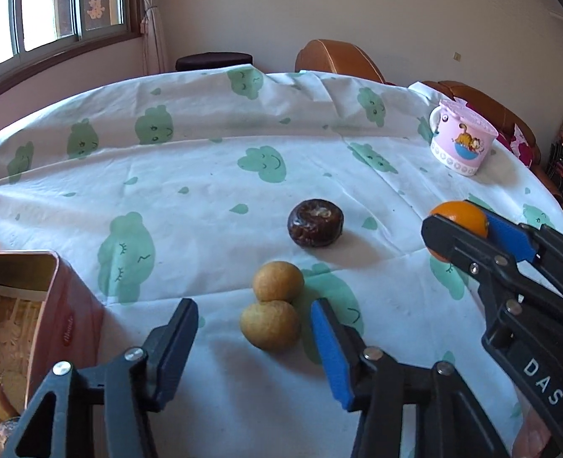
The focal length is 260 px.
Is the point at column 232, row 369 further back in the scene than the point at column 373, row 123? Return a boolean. False
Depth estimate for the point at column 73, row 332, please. 82 mm
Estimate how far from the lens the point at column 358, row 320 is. 136 mm
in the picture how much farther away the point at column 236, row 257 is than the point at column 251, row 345 36 mm
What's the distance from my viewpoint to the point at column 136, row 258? 143 mm
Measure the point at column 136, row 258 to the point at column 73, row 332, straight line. 68 mm
